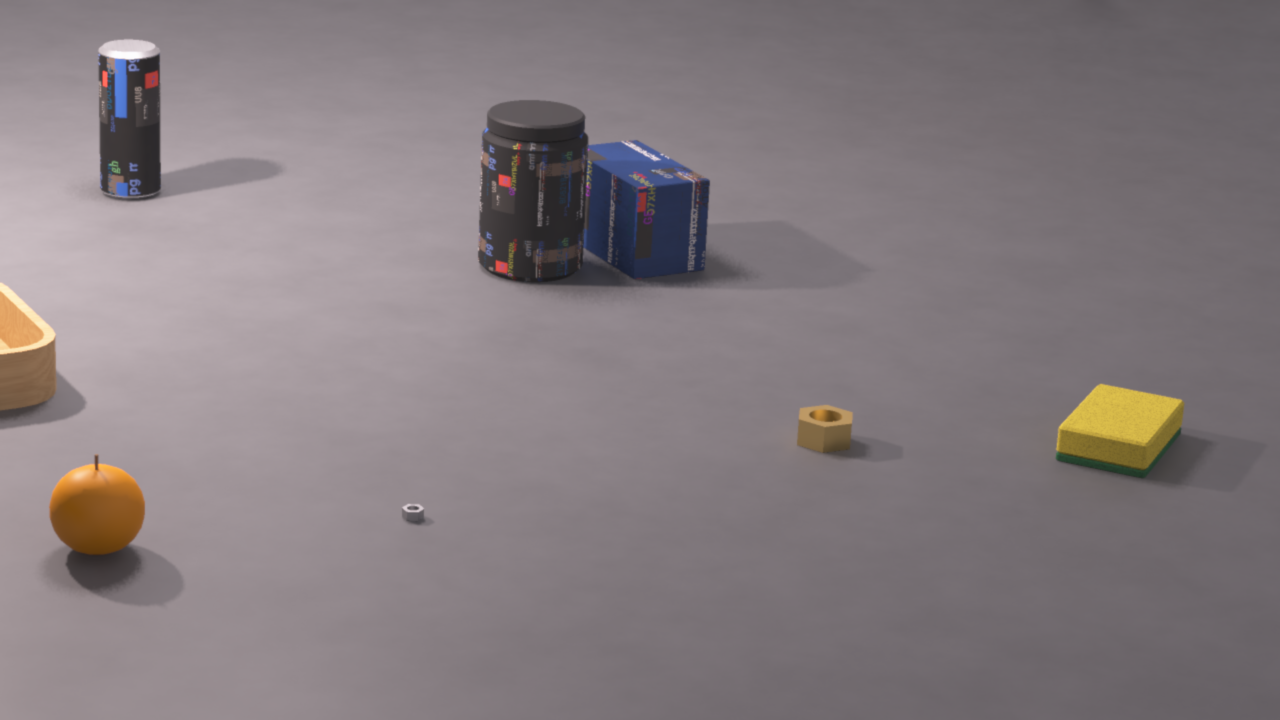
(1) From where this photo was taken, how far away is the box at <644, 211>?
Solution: roughly 8.0 feet
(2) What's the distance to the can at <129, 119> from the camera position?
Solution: roughly 8.4 feet
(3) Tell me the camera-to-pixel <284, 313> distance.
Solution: roughly 7.7 feet
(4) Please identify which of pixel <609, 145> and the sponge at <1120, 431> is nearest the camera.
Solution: the sponge at <1120, 431>
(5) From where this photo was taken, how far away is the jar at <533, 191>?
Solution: roughly 7.9 feet
